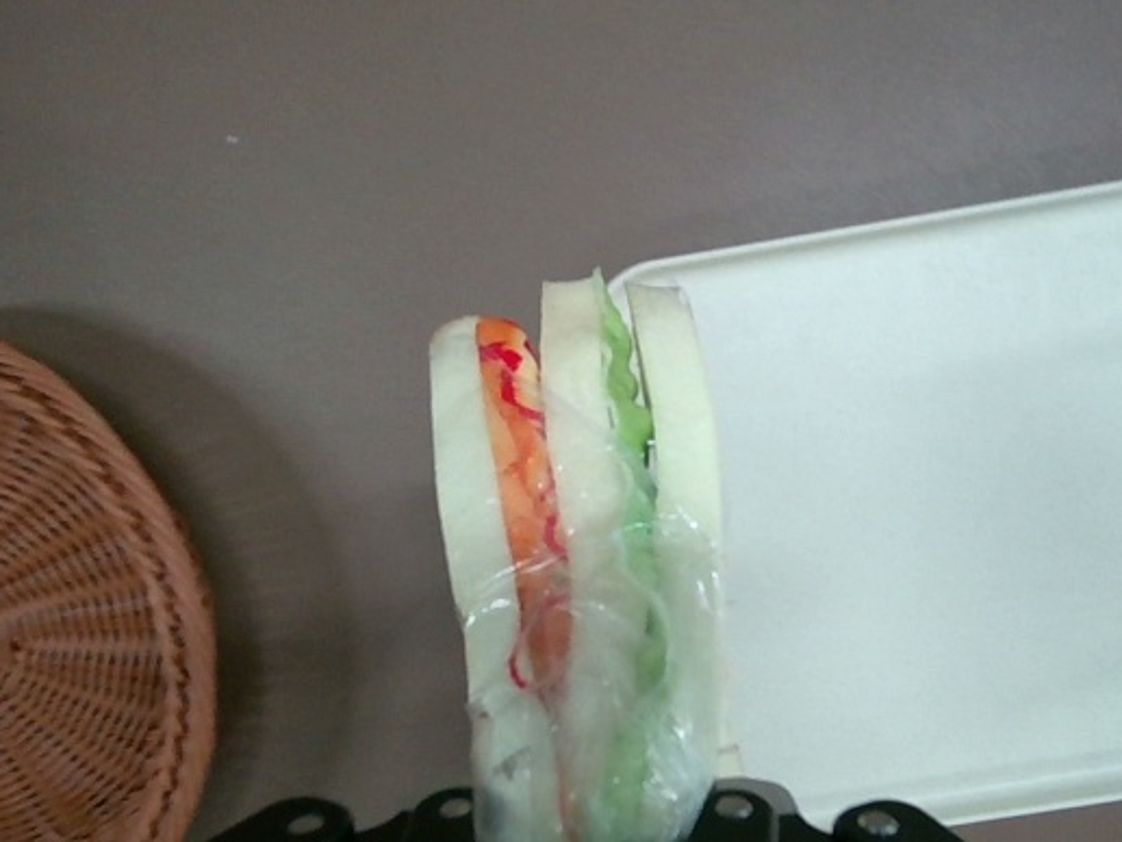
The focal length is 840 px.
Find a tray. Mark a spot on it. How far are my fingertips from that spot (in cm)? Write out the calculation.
Where the fingertips would meet: pixel (620, 741), depth ~ 16.3 cm
Tray: pixel (1025, 485), depth ~ 36.4 cm
Ahead = object depth - fingertip depth = 36.4 - 16.3 = 20.1 cm
Right of the fingertips ~ 16.1 cm
Down from the fingertips ~ -4.6 cm
Distance = sqrt(ahead**2 + right**2 + down**2) = sqrt(20.1**2 + 16.1**2 + (-4.6)**2) = 26.2 cm
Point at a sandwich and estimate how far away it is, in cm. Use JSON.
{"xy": [574, 593], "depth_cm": 12.1}
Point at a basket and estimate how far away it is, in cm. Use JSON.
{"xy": [81, 658], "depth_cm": 36.6}
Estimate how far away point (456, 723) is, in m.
0.382
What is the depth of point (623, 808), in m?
0.114
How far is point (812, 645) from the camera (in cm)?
37.2
